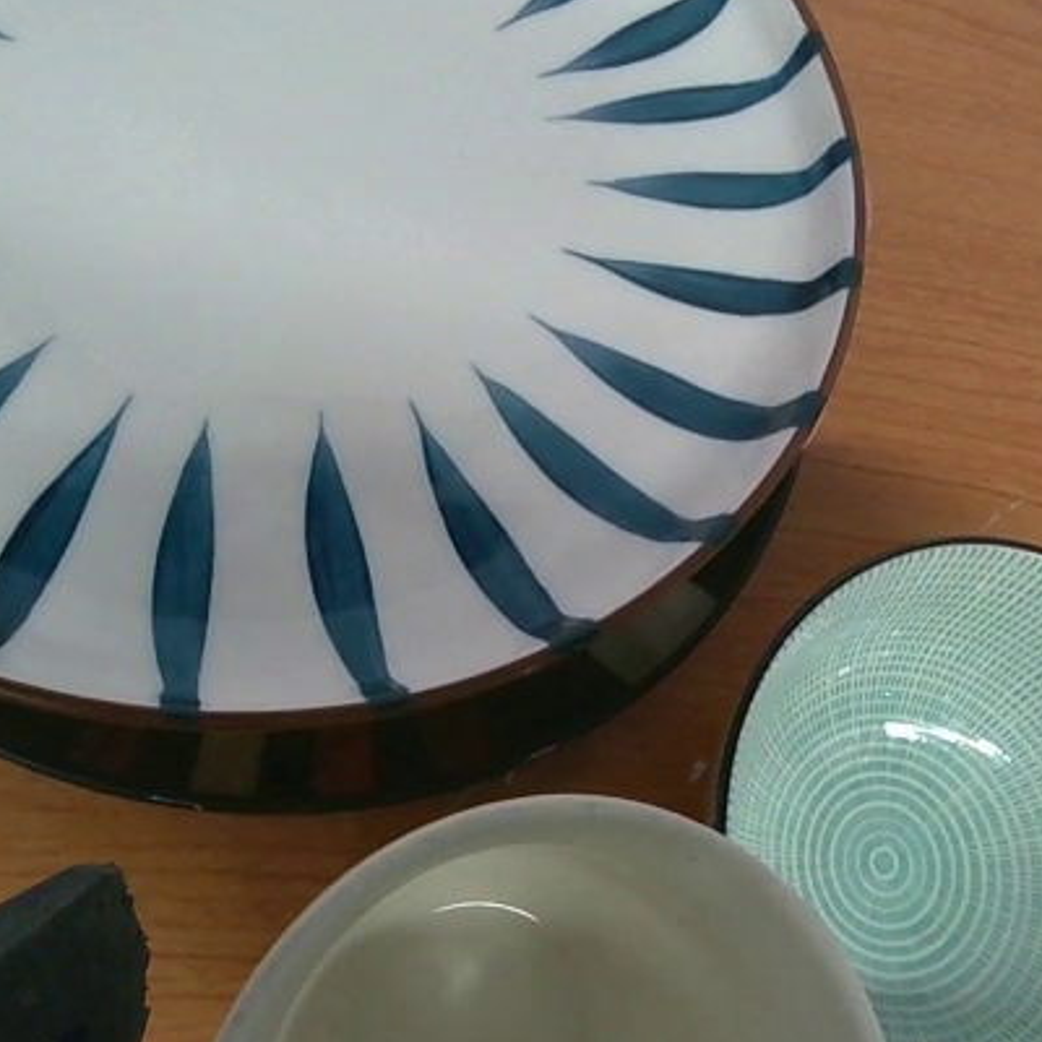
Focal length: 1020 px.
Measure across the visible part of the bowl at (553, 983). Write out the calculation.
True span: about 7.1 cm
Edge pixels: (248, 987), (860, 987)
Apparent span = 860 - 248 = 612 px
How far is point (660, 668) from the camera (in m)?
0.207
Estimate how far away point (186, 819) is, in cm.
20.2
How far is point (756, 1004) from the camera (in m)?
0.142
